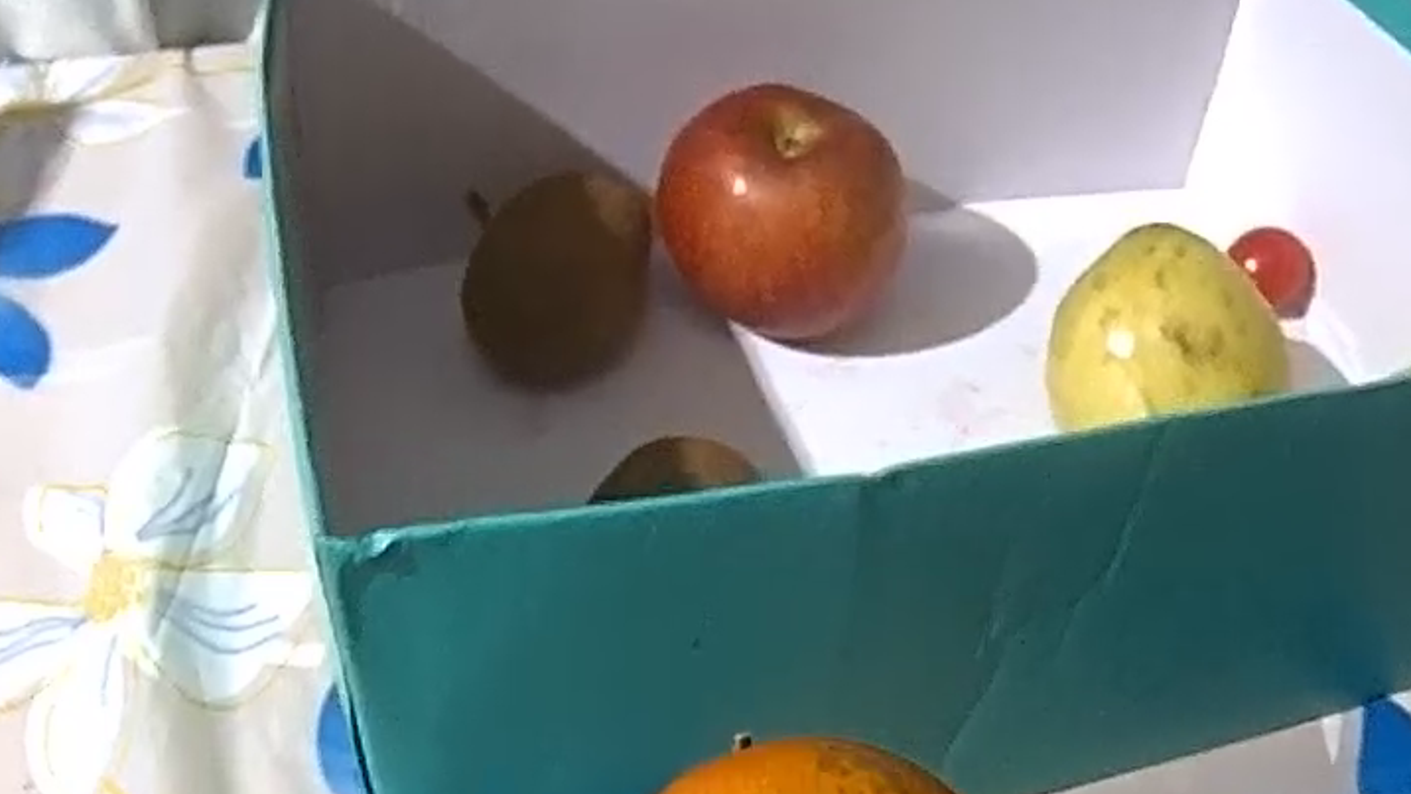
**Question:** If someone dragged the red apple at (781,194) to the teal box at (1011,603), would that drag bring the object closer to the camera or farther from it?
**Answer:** Closer

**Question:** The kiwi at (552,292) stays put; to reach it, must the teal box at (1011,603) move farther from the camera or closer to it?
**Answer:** Farther

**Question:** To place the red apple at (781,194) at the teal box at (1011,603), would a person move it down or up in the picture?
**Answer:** Down

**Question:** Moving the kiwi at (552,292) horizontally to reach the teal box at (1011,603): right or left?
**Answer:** Right

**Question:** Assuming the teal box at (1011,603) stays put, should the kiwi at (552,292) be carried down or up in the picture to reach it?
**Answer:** Down

